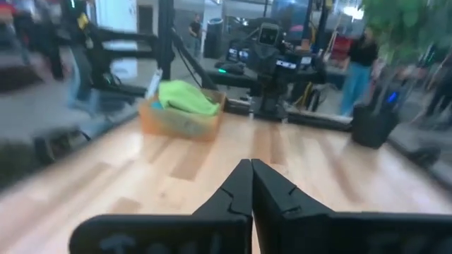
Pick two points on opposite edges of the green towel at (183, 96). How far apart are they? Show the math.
True span ≈ 14.4 cm
Edge pixels: (159, 92), (210, 101)
Span in the image = √((210 − 159)² + (101 − 92)²) = 52 px
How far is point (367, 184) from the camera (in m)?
0.452
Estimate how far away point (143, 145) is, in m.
0.482
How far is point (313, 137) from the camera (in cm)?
65.8
